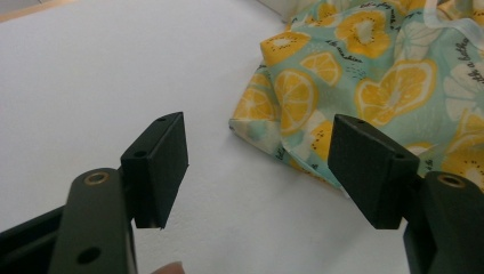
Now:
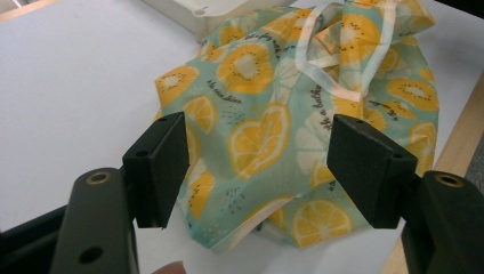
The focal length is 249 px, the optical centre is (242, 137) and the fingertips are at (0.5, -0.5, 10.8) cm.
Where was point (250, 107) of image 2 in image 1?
[369, 68]
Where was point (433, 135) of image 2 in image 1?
out of view
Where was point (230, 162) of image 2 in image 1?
[356, 112]
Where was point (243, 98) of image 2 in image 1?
[362, 59]
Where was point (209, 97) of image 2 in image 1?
[332, 54]
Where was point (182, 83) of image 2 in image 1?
[295, 43]
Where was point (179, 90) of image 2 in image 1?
[294, 49]
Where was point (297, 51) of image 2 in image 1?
[425, 16]
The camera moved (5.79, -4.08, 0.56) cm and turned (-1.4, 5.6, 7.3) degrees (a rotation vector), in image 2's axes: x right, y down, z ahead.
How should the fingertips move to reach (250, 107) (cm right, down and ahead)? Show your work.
Same point in image 1: (369, 68)
Lens distortion: small
With the camera's turn undone = (369, 68) rotated by (1.4, -5.6, -7.3) degrees = (331, 51)
Disparity in x = 331 - 250 = 81 px
Pixels from centre = 331 - 242 = 89 px
Depth = (focal length × move right - pixels from centre × move ahead) / disparity = (249 × 5.79 - 89 × 0.56) / 81 = (1441.71 - 49.84) / 81 = 1391.87 / 81 = 17.2 cm
Right of the camera = (x - centre x) × depth / focal length = (250 - 242) × 17.2 / 249 = 0.6 cm
Down from the camera = (y - centre y) × depth / focal length = (107 - 137) × 17.2 / 249 = -2.1 cm
Offset = (right, down, depth) - fingertips = (0.6, -2.1, 17.2) - (0.5, -0.5, 10.8) = (0.1, -1.6, 6.4) cm
Between the fingers? no
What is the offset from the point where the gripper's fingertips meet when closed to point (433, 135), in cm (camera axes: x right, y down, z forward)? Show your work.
Same point in image 1: out of view, so can't triangulate
Depth ≈ 18.7 cm
Right of the camera ≈ 14.5 cm
Down from the camera ≈ -0.1 cm
Offset = (right, down, depth) - fingertips = (14.5, -0.1, 18.7) - (0.5, -0.5, 10.8) = (14.0, 0.4, 7.9) cm
Between the fingers? no
